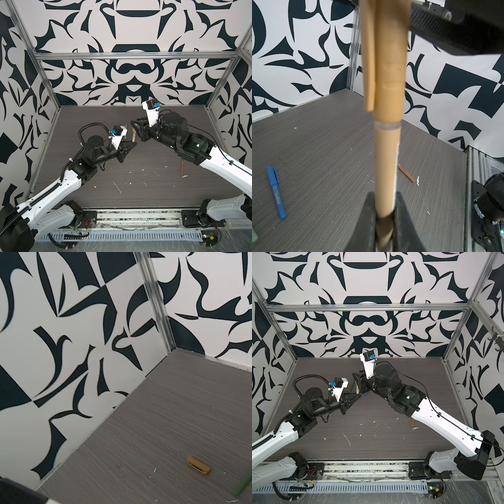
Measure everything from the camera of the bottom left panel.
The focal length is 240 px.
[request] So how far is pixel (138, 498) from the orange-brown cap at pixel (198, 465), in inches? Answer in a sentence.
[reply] distance from pixel (138, 498) to the orange-brown cap at pixel (198, 465) is roughly 5.9 inches
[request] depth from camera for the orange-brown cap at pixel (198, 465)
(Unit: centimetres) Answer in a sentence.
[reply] From where the picture was taken, the orange-brown cap at pixel (198, 465) is about 49.9 centimetres away.
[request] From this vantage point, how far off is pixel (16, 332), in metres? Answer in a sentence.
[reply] The estimated depth of pixel (16, 332) from the camera is 0.618 metres.
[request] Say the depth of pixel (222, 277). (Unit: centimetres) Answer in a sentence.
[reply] Seen from the camera, pixel (222, 277) lies at a depth of 58.0 centimetres.
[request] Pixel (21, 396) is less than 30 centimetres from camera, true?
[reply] No
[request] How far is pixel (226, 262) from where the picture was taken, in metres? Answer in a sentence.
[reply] The distance from the camera to pixel (226, 262) is 0.548 metres.
